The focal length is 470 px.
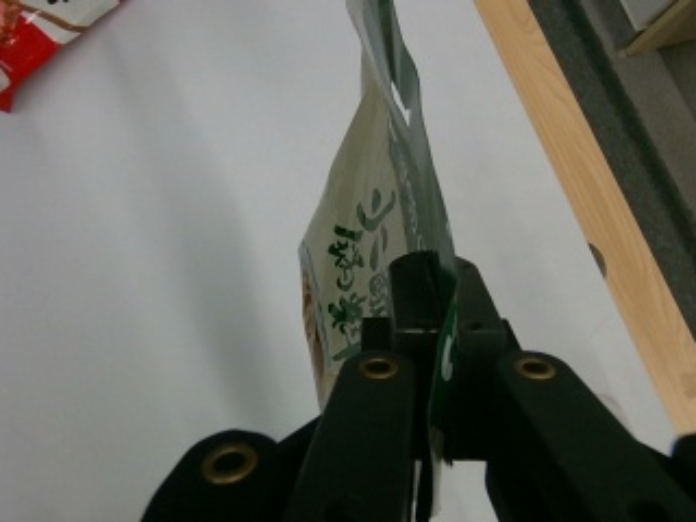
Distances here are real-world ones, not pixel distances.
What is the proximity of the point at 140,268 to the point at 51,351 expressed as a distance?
0.237ft

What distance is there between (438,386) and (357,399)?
0.019m

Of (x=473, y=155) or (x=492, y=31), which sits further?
(x=492, y=31)

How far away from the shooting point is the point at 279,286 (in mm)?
353

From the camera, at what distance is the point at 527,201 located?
0.418 m

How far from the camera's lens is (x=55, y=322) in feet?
1.043

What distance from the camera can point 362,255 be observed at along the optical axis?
16.3cm

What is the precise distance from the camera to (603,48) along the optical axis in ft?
4.435

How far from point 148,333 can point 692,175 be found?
1.536 meters

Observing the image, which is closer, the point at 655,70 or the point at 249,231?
the point at 249,231

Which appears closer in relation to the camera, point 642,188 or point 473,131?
point 473,131

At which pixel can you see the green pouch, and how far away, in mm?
(381, 233), 145 mm

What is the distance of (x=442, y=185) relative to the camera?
402 mm

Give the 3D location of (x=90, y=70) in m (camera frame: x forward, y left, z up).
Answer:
(0.363, 0.189, 0.140)

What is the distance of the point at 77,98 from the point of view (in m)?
0.356

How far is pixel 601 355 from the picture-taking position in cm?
39.5

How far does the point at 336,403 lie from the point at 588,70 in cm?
155.2

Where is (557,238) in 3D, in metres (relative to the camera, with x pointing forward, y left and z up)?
(0.415, -0.192, 0.021)
